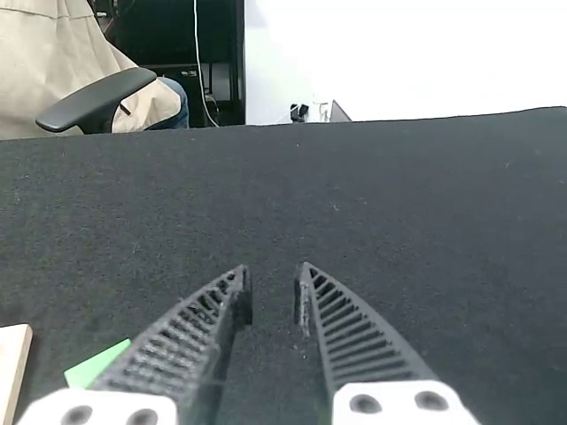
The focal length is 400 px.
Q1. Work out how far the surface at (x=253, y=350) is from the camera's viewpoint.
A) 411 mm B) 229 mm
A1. B

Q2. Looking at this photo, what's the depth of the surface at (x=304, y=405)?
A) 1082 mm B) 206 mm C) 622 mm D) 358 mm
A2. B

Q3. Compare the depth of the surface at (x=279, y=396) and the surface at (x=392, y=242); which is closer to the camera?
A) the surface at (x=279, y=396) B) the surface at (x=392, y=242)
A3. A

